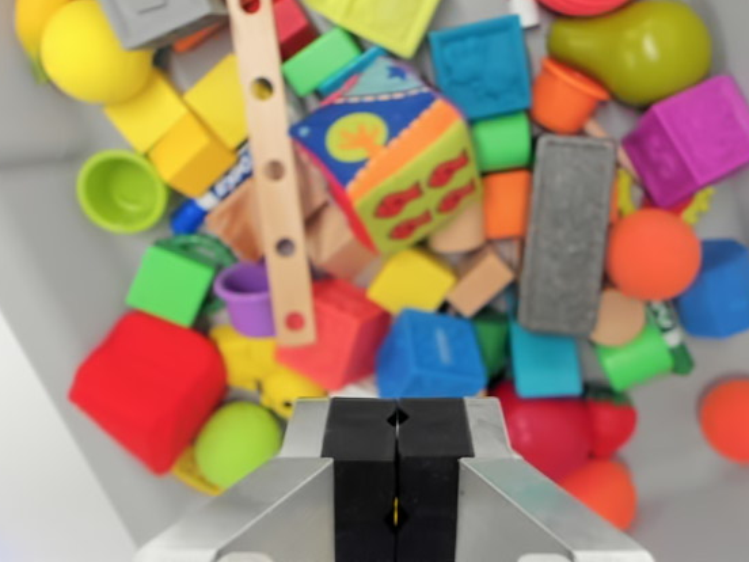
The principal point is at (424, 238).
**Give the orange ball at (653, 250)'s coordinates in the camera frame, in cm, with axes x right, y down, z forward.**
(14.5, 0.8, 43.3)

